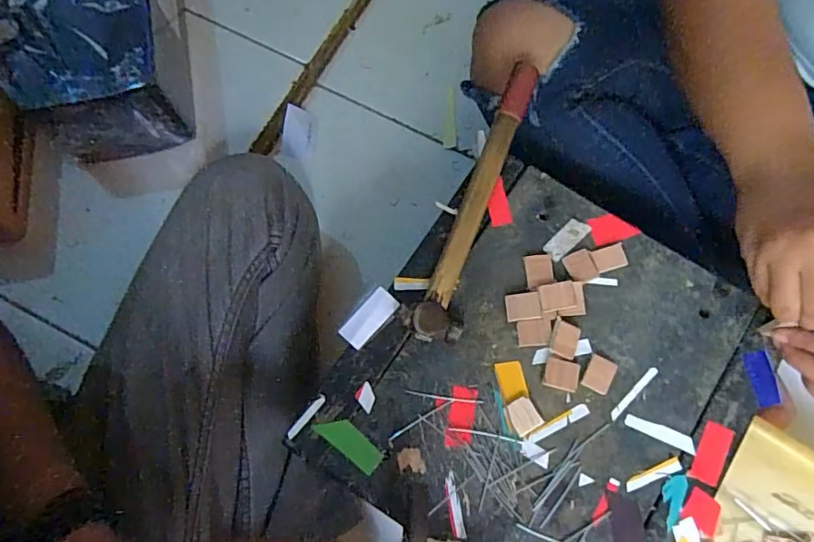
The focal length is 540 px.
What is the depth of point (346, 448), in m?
0.37
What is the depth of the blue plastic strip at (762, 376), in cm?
39.4
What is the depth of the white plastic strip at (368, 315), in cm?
39.3
